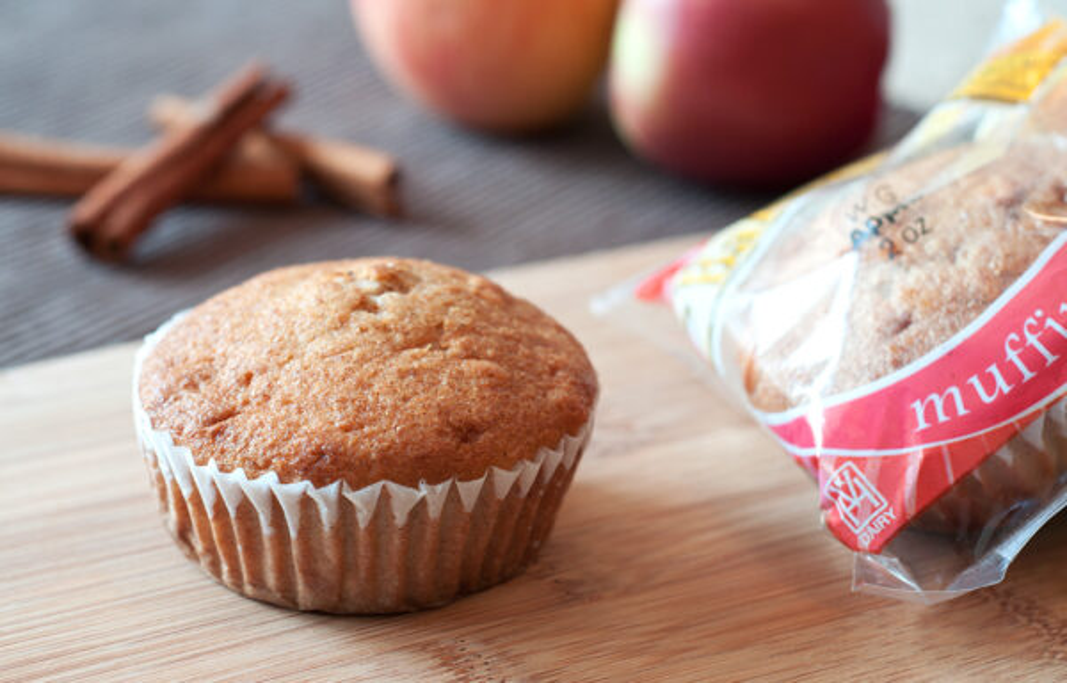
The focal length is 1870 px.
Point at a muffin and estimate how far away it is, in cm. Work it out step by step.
Pixel: (361, 433)
Edge pixels: (141, 440), (589, 425)
Span in the image = √((589 − 141)² + (440 − 425)²) = 448 px
Physical span ≈ 6.7 cm
Depth = focal length × physical span / span in the image = 1870 × 6.7 / 448 = 28.0 cm
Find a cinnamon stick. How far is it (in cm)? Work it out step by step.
Pixel: (315, 159)
Edge pixels: (153, 102), (397, 191)
Span in the image = √((397 − 153)² + (191 − 102)²) = 260 px
Physical span ≈ 6.3 cm
Depth = focal length × physical span / span in the image = 1870 × 6.3 / 260 = 45.3 cm
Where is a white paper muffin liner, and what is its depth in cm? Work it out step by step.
Pixel: (354, 527)
Edge pixels: (162, 509), (546, 538)
Span in the image = √((546 − 162)² + (538 − 509)²) = 385 px
Physical span ≈ 5.8 cm
Depth = focal length × physical span / span in the image = 1870 × 5.8 / 385 = 28.2 cm
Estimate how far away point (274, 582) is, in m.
0.282
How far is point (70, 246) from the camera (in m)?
0.427
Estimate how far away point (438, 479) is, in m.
0.272
